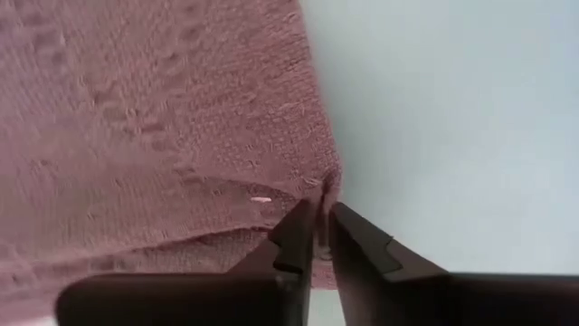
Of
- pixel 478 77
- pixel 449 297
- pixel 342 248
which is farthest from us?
pixel 478 77

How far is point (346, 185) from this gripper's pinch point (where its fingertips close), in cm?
2.3

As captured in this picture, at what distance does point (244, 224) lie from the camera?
0.121 metres

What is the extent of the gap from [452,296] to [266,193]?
0.087m

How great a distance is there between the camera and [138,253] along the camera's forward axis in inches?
4.76

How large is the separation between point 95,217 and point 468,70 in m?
0.161

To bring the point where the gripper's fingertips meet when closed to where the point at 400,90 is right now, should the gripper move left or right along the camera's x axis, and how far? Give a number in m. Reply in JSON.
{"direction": "right", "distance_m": 0.033}

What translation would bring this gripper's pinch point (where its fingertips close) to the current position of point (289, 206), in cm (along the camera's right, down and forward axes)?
(-1.1, -0.2, 0.9)

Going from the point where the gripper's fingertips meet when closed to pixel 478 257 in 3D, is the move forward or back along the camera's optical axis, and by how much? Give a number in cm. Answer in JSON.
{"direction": "forward", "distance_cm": 3.4}

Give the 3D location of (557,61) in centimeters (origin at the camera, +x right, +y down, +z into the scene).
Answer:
(11.1, -4.3, 12.0)

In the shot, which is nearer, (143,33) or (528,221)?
(143,33)

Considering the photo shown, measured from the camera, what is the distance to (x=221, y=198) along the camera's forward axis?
0.388 ft

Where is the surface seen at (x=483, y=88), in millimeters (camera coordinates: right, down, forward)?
(80, -31, 120)

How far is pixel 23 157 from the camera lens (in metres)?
0.106

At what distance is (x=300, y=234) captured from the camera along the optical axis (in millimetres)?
76

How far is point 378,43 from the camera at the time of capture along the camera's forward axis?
11.0cm

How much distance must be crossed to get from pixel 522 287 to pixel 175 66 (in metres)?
0.109

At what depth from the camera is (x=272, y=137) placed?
11.3cm

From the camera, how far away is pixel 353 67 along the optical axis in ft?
0.366

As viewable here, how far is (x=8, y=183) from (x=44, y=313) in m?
0.058

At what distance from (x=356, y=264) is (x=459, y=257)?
97 mm

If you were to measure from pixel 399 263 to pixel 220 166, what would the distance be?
76 millimetres

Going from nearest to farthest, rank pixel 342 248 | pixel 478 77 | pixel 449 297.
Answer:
pixel 449 297 < pixel 342 248 < pixel 478 77

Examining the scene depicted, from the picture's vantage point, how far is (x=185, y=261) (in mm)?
123

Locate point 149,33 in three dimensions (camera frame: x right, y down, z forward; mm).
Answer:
(-48, -45, 100)

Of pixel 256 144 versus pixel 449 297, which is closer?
pixel 449 297
